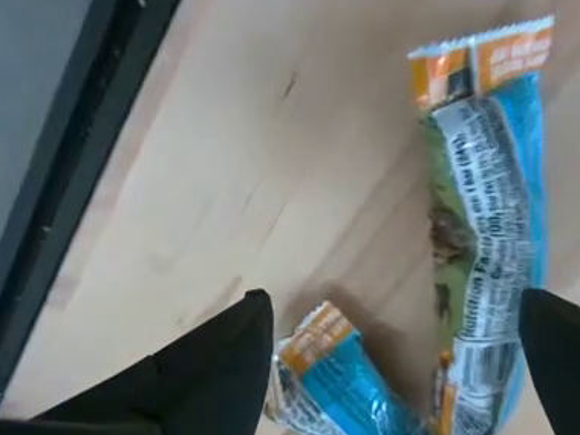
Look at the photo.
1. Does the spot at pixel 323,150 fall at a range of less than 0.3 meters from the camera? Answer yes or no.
yes
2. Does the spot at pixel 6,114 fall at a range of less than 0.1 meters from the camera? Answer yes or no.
no
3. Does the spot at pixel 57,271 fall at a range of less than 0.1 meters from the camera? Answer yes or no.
no
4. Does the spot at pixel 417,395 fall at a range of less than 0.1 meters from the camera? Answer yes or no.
no
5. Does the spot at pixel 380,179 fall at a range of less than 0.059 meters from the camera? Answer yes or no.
no
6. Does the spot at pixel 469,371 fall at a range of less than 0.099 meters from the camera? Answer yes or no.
no
